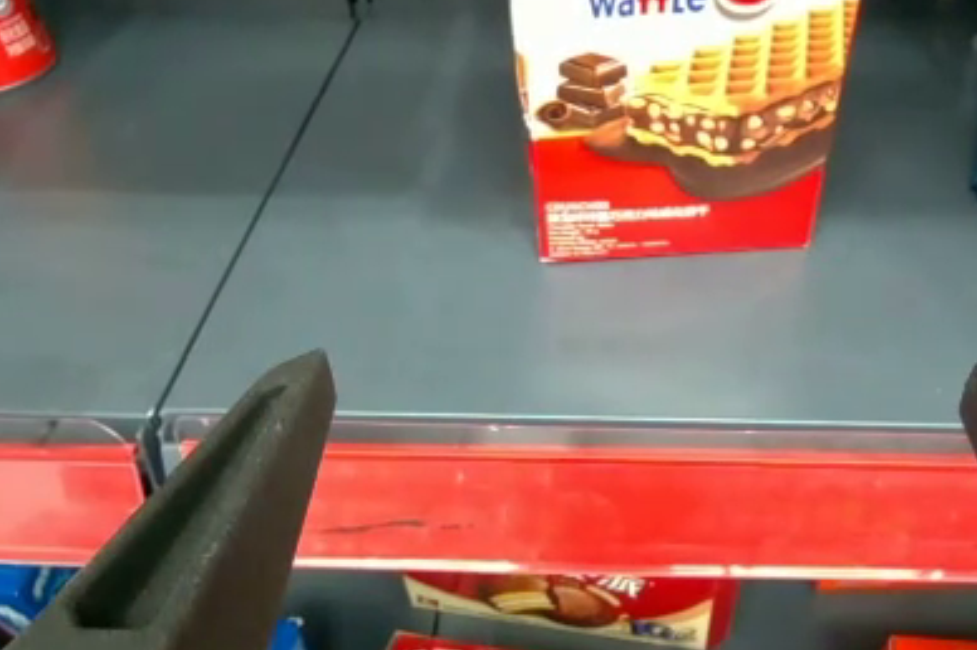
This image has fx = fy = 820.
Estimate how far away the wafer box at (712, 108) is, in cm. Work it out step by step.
Actual size: about 10.0 cm
Endpoints: (525, 108), (839, 108)
Size in pixels = 839 - 525 = 314 px
Depth = focal length * actual size / size in pixels = 820 * 10.0 / 314 = 26.1 cm
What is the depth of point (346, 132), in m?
0.36
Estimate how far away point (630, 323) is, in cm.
27.4
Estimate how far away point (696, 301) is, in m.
0.28
